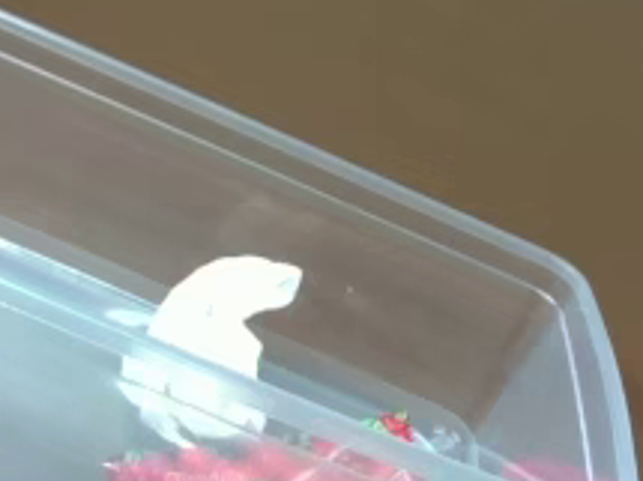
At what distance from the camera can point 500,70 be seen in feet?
1.886

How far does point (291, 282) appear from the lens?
38.9 centimetres

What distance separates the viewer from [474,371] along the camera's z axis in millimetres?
435

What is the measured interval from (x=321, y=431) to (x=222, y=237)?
18.9 cm

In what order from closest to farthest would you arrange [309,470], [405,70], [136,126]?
1. [309,470]
2. [136,126]
3. [405,70]

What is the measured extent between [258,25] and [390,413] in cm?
25.7

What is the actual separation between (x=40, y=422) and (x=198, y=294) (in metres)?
0.113

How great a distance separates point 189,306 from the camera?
1.228 ft

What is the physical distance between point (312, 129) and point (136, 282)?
198 mm

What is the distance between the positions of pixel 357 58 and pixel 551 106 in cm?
11.9

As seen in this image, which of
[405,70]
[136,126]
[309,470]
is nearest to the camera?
[309,470]

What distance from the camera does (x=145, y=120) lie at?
41.3 cm

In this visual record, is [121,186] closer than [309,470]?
No

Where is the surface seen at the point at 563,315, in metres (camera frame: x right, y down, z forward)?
(0.098, 0.030, 0.387)

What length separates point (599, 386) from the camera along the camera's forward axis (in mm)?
323

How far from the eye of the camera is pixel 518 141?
1.938 ft

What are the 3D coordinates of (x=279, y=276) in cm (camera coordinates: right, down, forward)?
(-1.6, 1.5, 38.7)

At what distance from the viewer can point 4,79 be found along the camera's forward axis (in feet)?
1.354

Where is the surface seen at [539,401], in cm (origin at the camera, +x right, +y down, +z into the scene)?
(8.6, 6.3, 37.4)

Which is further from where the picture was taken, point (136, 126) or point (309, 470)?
point (136, 126)

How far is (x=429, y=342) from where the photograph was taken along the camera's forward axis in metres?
0.433

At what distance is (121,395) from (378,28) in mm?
364

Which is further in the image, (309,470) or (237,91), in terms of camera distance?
(237,91)
